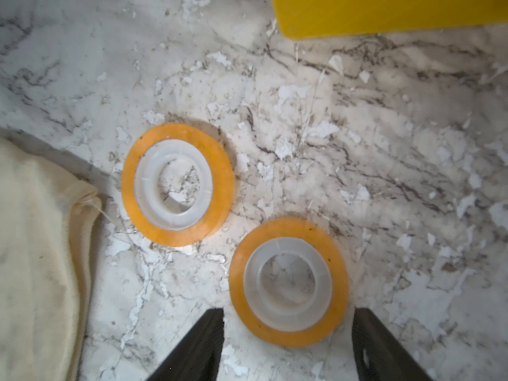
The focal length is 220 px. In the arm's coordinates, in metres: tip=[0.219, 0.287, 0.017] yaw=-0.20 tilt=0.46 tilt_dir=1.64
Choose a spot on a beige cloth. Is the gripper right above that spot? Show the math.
Beige cloth: at (29, 210)
Spot straight below the gripper: (285, 315)
Offset right in the picture ≈ -0.128 m
Offset up in the picture ≈ 0.043 m
Picture right, in the arm's axes = (cos(yaw), sin(yaw)) = (cos(-0.20), sin(-0.20)) = (0.980, -0.199)
Picture up, in the arm's axes = (-sin(yaw), cos(yaw)) = (0.199, 0.980)
Move = offset right × picture right + offset up × picture up = -0.128 × (0.980, -0.199) + 0.043 × (0.199, 0.980) = (-0.117, 0.068) m
New position = tip + move = (0.219, 0.287) + (-0.117, 0.068) = (0.102, 0.355) m
Length of the move = √((-0.117)² + 0.068²) = 0.135 m
Lined up (within 0.02 m)? 0.135 ≥ 0.02, so no
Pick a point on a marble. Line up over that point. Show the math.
Marble: at (422, 141)
Spot straight below the gripper: (285, 315)
Offset right in the picture ≈ 0.058 m
Offset up in the picture ≈ 0.073 m
Picture right, in the arm's axes = (cos(yaw), sin(yaw)) = (cos(-0.20), sin(-0.20)) = (0.980, -0.199)
Picture up, in the arm's axes = (-sin(yaw), cos(yaw)) = (0.199, 0.980)
Move = offset right × picture right + offset up × picture up = 0.058 × (0.980, -0.199) + 0.073 × (0.199, 0.980) = (0.071, 0.060) m
New position = tip + move = (0.219, 0.287) + (0.071, 0.060) = (0.290, 0.347) m
Length of the move = √(0.071² + 0.060²) = 0.093 m
Lined up already (within 0.02 m)? 0.093 ≥ 0.02, so no
